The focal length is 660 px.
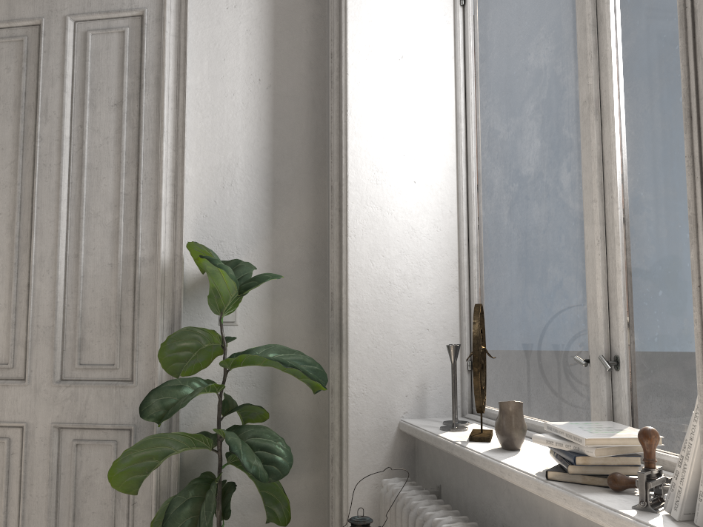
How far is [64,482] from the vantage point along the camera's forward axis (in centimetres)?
272

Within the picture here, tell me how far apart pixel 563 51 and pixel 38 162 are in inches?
86.3

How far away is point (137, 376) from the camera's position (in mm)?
2689

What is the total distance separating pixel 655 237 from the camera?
1596 millimetres

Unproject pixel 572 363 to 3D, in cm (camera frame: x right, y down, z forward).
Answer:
(65, 29, 193)

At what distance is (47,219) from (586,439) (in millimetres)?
2375

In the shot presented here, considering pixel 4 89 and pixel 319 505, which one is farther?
pixel 4 89

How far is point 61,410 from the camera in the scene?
8.95ft

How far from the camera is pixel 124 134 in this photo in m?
2.82

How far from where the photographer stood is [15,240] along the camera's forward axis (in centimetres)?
285

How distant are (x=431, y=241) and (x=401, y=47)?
2.63 feet

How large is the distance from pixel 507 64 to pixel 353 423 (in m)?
1.43

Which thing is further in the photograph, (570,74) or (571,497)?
(570,74)

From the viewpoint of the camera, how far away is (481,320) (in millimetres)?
2228

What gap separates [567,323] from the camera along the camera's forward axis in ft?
6.43

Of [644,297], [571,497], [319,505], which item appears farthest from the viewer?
[319,505]

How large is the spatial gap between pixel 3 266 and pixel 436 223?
6.19 feet

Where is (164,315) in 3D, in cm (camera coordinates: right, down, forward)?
(-77, 21, 269)

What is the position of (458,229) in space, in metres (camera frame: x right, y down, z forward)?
(0.43, -0.14, 2.65)

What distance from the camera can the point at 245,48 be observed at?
2894 mm

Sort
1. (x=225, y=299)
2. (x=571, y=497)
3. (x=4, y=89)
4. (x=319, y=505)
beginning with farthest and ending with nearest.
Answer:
(x=4, y=89), (x=319, y=505), (x=225, y=299), (x=571, y=497)

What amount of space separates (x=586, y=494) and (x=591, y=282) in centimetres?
61

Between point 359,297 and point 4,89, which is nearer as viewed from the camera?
point 359,297
